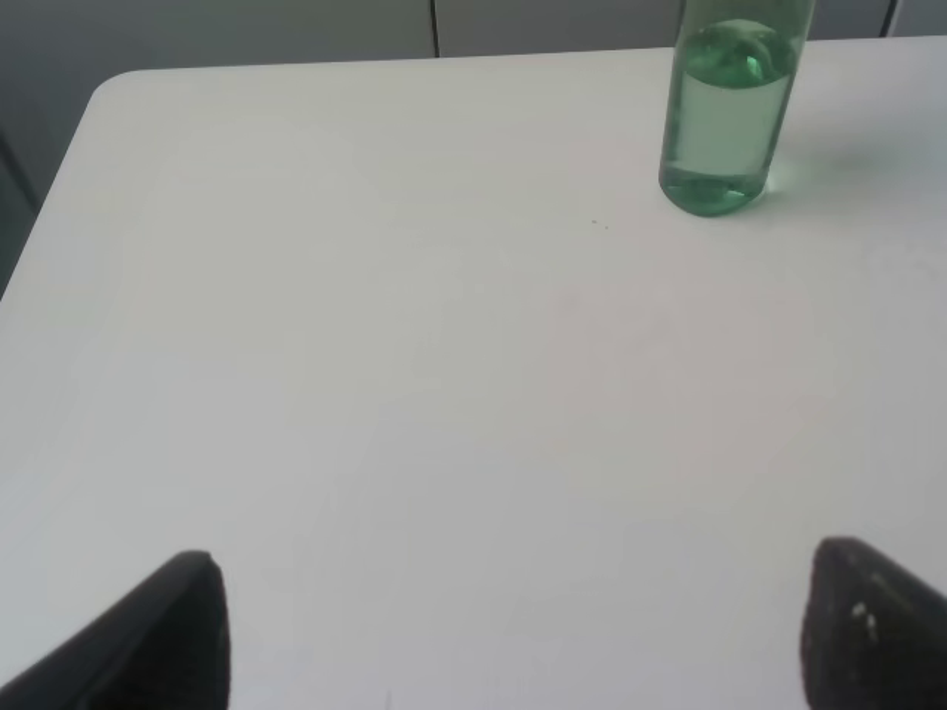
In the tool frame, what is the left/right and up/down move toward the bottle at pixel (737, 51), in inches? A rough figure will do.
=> 5 inches to the right and 2 inches up
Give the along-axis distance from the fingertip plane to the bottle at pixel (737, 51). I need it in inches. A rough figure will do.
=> roughly 13 inches
